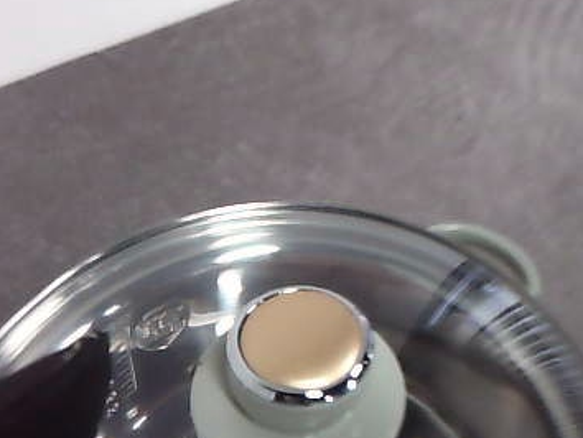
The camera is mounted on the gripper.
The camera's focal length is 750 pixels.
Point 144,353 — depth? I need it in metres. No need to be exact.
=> 0.31m
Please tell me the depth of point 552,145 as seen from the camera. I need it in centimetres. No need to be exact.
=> 61cm
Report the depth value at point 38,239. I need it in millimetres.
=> 528mm
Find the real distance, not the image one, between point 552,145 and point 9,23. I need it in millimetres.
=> 461mm
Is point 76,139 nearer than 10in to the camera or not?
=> no
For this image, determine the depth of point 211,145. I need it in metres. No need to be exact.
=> 0.60m
